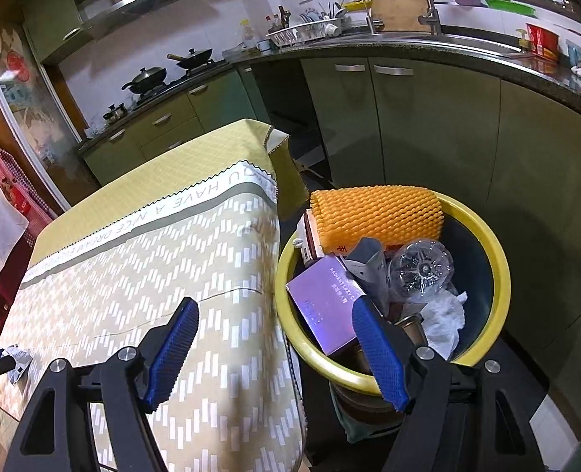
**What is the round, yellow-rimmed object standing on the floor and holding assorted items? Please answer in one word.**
Bin

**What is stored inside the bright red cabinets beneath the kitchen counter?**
The cabinets beneath the counter are dark green rather than bright red, and their doors are closed.

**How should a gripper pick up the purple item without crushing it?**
Grip opposite sides gently.

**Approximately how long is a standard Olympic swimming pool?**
A standard Olympic swimming pool is 50 metres long.

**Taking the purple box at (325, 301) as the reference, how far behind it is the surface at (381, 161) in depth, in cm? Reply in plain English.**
About 64.5 centimeters.

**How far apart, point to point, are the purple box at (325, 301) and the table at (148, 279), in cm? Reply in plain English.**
About 17.4 centimeters.

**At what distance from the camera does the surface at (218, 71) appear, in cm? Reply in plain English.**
I'd estimate 146.2 centimeters.

